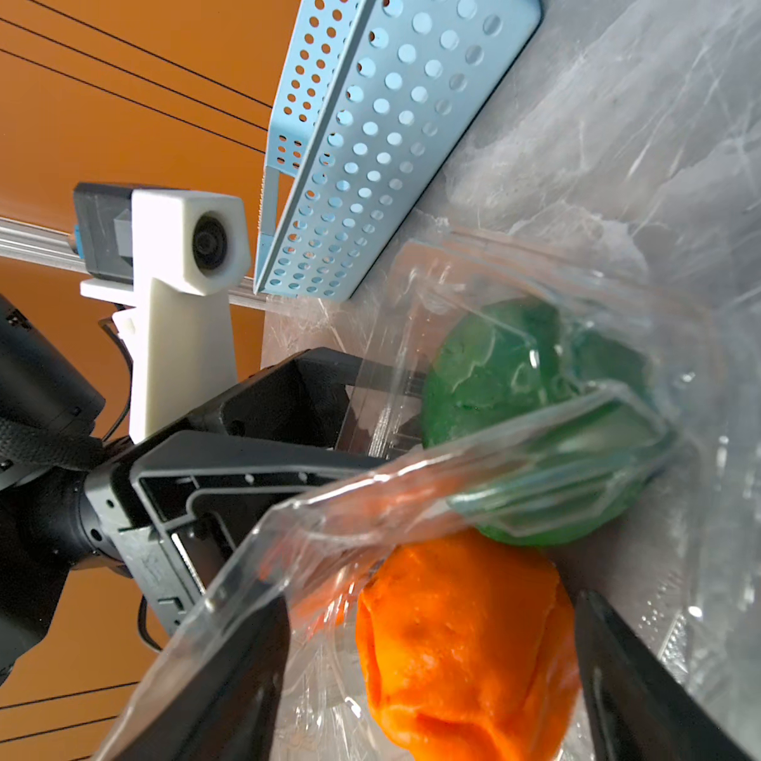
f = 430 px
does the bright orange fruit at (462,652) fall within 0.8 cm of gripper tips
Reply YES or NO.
NO.
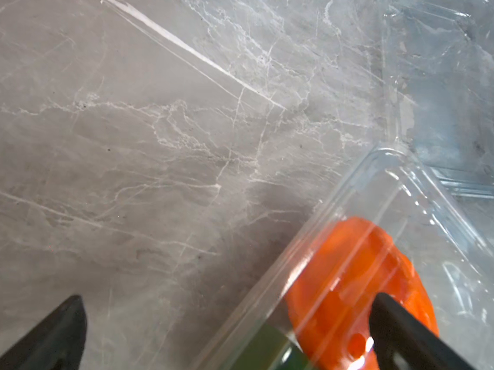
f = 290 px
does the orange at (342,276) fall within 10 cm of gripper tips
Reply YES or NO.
YES.
